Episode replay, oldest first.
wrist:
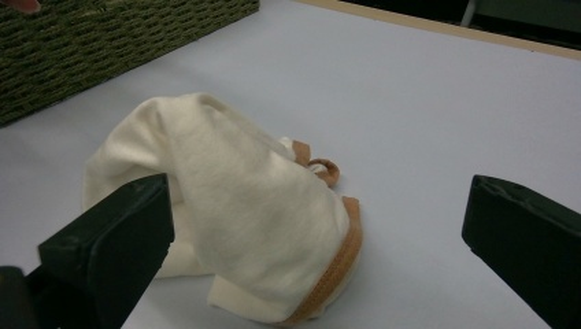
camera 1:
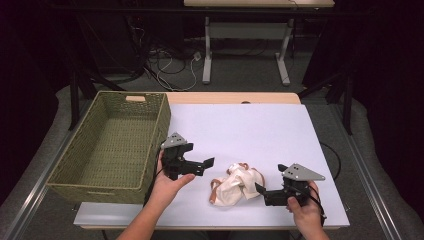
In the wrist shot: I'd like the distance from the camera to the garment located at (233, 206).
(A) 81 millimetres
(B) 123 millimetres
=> B
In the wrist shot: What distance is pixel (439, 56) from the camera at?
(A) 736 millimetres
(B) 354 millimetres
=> B
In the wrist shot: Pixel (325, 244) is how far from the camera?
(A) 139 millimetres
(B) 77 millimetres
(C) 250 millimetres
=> A
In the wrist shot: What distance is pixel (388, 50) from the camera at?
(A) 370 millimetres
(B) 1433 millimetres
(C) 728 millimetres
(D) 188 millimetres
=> A
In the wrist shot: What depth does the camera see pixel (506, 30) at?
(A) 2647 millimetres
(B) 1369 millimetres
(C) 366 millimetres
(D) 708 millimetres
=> B
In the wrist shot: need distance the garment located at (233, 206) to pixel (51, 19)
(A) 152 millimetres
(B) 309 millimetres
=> B
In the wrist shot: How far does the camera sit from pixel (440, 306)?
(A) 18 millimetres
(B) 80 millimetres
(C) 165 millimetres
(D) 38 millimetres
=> C
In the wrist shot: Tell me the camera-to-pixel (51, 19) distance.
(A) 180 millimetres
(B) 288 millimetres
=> B
